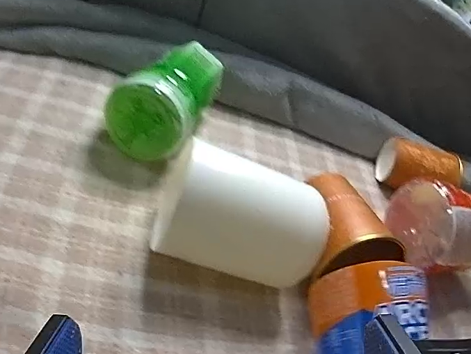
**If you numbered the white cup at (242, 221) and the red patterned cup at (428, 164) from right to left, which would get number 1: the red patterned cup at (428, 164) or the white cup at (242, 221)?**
the red patterned cup

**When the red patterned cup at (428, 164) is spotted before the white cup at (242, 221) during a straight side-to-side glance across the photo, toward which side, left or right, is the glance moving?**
left

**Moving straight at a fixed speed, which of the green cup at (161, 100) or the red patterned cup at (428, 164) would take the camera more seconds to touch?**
the red patterned cup

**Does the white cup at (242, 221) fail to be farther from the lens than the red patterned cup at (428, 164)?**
yes

